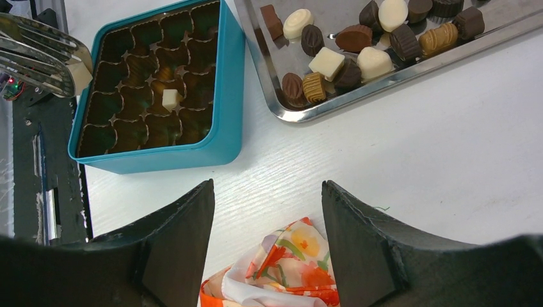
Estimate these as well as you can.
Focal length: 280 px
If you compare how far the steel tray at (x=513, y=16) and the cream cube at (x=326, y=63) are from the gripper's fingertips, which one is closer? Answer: cream cube
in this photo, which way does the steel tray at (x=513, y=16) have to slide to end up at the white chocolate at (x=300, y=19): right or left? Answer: left
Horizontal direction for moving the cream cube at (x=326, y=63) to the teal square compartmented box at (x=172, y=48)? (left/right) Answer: left
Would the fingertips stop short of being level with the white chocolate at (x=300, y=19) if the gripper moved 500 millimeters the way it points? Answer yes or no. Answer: no
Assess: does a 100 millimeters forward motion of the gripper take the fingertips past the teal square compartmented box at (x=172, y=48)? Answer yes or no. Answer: no
